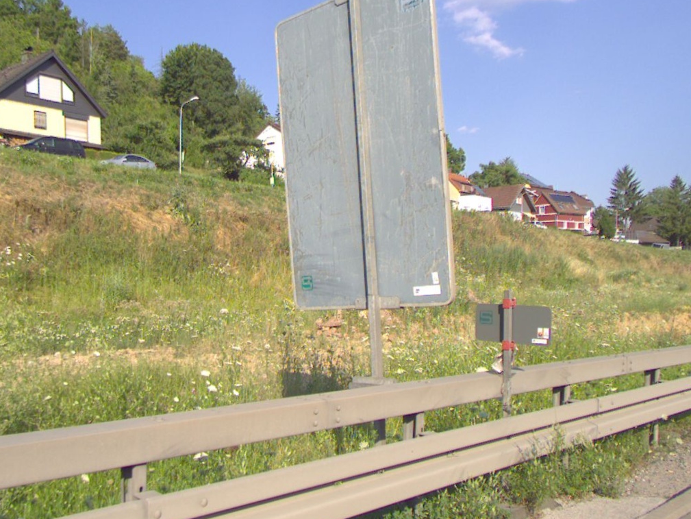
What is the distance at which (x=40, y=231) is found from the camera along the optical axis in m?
21.5

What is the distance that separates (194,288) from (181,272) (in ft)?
4.03

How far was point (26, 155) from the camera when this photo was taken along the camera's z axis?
26.6m

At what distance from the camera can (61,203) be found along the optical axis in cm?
2277

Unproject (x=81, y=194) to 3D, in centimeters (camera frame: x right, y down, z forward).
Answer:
(-1023, -245, 2536)

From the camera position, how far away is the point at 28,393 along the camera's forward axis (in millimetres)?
5115

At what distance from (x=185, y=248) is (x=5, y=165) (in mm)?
7969

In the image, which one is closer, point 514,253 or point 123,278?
point 123,278

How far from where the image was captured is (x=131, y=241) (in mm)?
22726

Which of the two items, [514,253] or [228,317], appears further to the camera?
[514,253]

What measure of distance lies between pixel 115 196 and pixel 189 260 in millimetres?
5087

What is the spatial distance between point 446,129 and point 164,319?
41.1 ft

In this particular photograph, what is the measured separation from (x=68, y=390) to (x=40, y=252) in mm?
14724

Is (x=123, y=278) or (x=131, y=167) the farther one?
(x=131, y=167)

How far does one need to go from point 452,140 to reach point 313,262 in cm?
126

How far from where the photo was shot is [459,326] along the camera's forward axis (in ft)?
64.0

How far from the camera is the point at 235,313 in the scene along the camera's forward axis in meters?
7.68

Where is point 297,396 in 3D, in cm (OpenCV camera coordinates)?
(-59, 158, 811)

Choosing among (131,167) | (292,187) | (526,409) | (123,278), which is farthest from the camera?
(131,167)

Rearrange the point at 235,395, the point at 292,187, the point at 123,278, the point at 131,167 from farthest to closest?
1. the point at 131,167
2. the point at 123,278
3. the point at 235,395
4. the point at 292,187

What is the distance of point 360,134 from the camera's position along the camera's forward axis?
15.1 ft

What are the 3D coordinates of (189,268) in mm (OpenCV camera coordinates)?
(-5460, 283, 23275)

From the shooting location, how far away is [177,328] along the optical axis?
46.1 ft
